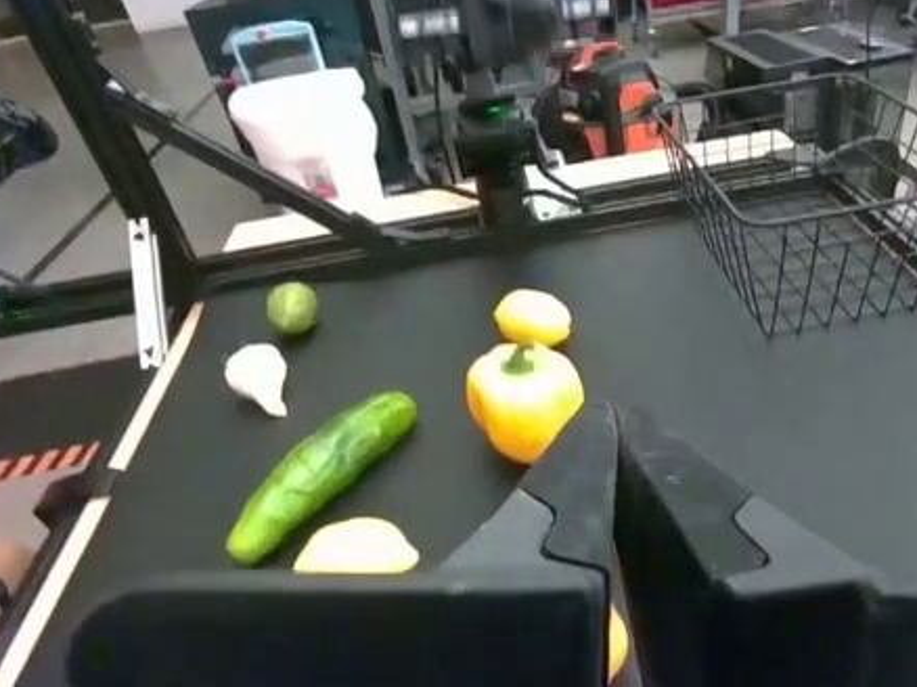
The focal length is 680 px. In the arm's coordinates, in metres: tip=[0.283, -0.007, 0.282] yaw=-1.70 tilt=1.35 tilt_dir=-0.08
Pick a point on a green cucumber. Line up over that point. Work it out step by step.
Green cucumber: at (333, 455)
Where the gripper would land: below the image
Error right in the image ≈ -0.212 m
Error up in the image ≈ 0.258 m
Image right, in the arm's axes = (cos(yaw), sin(yaw)) = (cos(-1.70), sin(-1.70)) = (-0.129, -0.992)
Image up, in the arm's axes = (-sin(yaw), cos(yaw)) = (0.992, -0.129)
Move = error right · image right + error up · image up = -0.212 · (-0.129, -0.992) + 0.258 · (0.992, -0.129) = (0.283, 0.177) m
Goal = tip + move = (0.283, -0.007) + (0.283, 0.177) = (0.566, 0.170) m
Length of the move = √(0.283² + 0.177²) = 0.334 m
Lined up before the move (within 0.02 m)? 0.334 ≥ 0.02, so no
